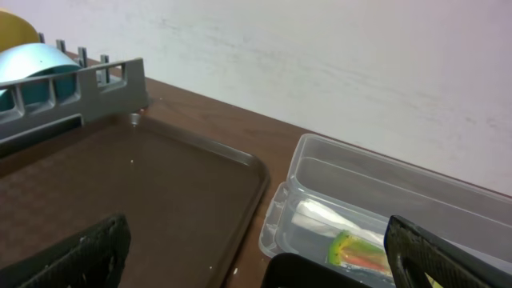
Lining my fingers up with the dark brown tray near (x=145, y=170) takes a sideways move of 154 mm left.
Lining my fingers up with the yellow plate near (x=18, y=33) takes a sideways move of 306 mm left.
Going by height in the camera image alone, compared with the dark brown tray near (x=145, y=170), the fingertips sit lower.
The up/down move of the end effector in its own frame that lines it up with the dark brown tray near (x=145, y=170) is 116 mm down.
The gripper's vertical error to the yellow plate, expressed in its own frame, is 62 mm up.
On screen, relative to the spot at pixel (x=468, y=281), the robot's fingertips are higher.
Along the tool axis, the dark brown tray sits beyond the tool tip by 242 mm.
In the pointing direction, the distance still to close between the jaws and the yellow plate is 288 mm.
